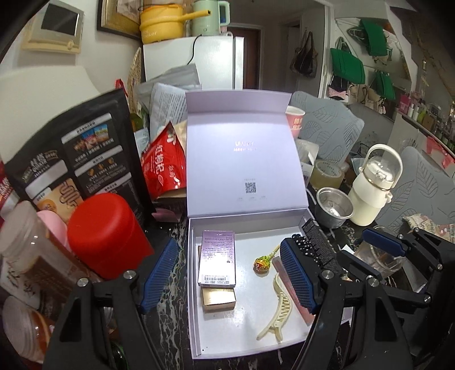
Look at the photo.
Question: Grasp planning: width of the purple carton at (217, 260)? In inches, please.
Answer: 1.9 in

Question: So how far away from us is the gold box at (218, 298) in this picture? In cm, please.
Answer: 20.1 cm

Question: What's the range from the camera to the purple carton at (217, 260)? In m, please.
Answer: 0.229 m

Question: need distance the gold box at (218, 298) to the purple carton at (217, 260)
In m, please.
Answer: 0.054 m

